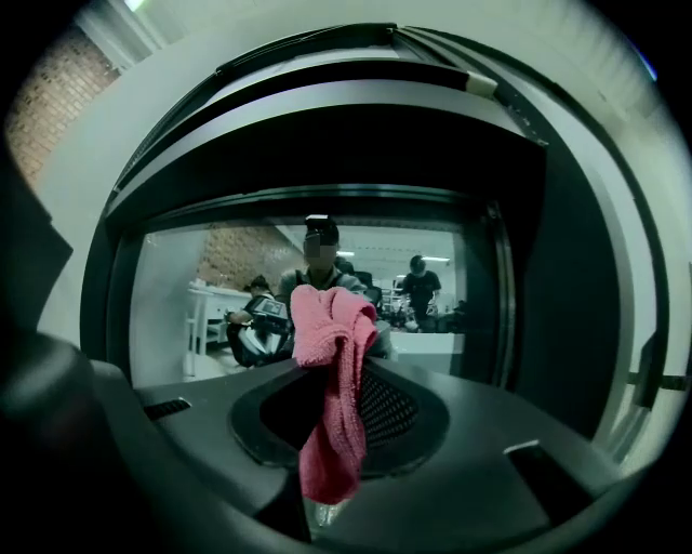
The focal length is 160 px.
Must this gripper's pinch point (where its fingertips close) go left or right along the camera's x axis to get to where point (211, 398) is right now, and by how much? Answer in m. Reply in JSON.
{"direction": "left", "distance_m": 0.040}

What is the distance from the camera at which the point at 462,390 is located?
0.167 feet

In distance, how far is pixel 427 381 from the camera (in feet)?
0.204

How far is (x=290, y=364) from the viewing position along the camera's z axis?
0.273ft

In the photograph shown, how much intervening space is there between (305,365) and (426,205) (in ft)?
0.635

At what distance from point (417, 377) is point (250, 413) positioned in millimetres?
72

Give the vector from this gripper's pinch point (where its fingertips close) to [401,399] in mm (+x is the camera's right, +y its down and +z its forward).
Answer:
(32, 1, -47)

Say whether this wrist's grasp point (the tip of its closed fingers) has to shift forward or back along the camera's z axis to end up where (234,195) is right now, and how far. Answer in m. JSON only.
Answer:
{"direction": "forward", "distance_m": 0.070}

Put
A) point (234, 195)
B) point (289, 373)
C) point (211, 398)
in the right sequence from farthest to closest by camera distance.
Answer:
point (234, 195) → point (289, 373) → point (211, 398)

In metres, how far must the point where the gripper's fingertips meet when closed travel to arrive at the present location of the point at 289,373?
0.040

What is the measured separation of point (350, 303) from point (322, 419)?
3.24 inches

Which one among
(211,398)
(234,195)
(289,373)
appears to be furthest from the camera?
(234,195)

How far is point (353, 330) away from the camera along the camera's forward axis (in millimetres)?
94

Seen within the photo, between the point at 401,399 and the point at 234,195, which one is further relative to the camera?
the point at 234,195

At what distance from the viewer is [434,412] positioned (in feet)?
0.141

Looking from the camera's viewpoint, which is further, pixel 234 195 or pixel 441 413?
pixel 234 195

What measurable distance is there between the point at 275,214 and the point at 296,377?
214 mm

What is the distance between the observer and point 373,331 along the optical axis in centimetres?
9.4

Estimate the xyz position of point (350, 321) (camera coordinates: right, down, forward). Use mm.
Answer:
(5, 28, 96)

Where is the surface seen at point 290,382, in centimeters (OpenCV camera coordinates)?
(-2.4, 5.0, 6.6)

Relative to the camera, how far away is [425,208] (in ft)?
0.566

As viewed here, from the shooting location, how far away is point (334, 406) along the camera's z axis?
0.089 m

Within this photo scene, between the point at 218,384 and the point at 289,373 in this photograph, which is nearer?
the point at 218,384

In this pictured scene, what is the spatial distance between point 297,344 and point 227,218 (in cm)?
25.5

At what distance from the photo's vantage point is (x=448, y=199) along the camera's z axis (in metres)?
0.150

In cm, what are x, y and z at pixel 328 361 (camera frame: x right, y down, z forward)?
(-0.9, 4.9, 8.7)

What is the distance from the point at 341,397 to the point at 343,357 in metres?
0.030
